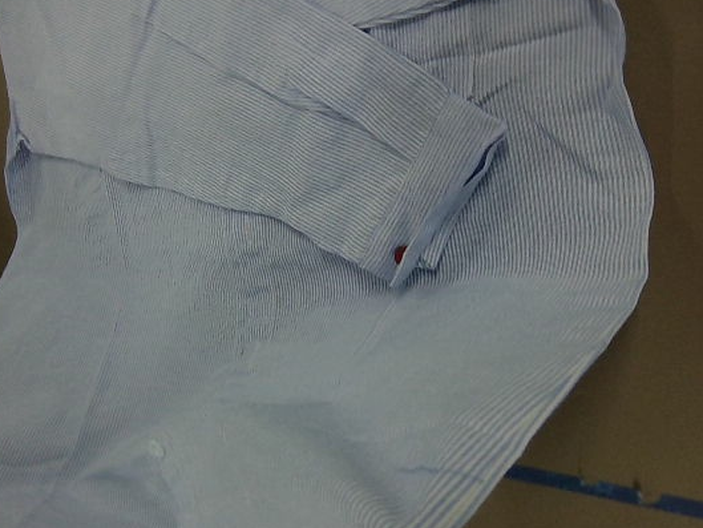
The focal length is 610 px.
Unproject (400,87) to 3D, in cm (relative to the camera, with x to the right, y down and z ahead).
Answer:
(2.9, -10.5, 36.6)

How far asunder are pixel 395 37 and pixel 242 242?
0.178 metres

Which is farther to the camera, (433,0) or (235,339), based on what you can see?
(235,339)

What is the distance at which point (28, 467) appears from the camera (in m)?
0.436

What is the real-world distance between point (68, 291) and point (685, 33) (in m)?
0.502

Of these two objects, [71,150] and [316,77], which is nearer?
[316,77]

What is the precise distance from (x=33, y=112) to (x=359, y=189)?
0.352 metres

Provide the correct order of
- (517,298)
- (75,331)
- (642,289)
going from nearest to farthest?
(642,289) → (517,298) → (75,331)

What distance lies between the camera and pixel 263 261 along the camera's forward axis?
0.438 meters

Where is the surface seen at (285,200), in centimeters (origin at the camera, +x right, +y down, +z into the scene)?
(-4.6, -4.4, 42.0)

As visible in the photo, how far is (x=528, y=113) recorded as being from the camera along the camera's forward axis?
0.334 metres

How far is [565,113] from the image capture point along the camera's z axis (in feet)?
1.066

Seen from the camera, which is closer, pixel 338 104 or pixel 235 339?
pixel 338 104

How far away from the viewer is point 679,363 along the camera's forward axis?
322mm

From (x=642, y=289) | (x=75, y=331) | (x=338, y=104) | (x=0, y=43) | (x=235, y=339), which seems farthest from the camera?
(x=0, y=43)

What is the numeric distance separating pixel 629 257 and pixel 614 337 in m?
0.045

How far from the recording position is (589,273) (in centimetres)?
33.4

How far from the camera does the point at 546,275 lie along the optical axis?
345 mm

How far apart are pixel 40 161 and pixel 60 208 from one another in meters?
0.049

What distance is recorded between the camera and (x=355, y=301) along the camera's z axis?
40.6cm

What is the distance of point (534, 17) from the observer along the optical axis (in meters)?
0.323

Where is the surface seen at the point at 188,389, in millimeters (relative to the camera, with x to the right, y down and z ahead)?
(-124, 95, 464)
